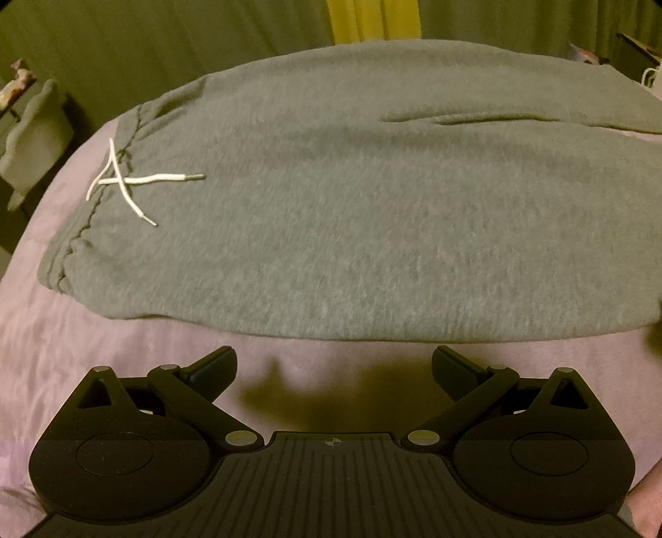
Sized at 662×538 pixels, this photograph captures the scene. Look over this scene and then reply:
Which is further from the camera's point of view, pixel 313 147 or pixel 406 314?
pixel 313 147

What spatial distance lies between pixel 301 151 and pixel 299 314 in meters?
0.14

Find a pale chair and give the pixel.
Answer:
(32, 137)

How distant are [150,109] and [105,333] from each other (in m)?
0.36

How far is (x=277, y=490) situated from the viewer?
0.05 metres

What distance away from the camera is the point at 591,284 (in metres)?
0.16

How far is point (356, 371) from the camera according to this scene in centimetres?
17.1

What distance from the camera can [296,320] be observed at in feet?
0.61

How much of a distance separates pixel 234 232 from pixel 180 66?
1.24 m

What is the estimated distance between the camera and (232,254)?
0.22m

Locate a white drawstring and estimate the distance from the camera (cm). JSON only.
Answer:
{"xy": [123, 182], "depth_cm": 27.8}

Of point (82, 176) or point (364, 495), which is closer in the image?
point (364, 495)

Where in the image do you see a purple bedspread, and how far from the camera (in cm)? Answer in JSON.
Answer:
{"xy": [103, 355], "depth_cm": 20.3}

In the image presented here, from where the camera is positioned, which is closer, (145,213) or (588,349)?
(588,349)

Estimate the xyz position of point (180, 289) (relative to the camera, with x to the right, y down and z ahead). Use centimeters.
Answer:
(-11.9, 0.8, 21.0)

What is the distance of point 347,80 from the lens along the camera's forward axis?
29.0 centimetres

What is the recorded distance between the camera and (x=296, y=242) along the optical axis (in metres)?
0.21

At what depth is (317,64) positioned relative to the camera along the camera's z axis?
1.063 feet

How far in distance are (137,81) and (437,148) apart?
1418mm

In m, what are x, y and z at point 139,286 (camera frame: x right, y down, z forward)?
(-0.165, 0.006, 0.218)
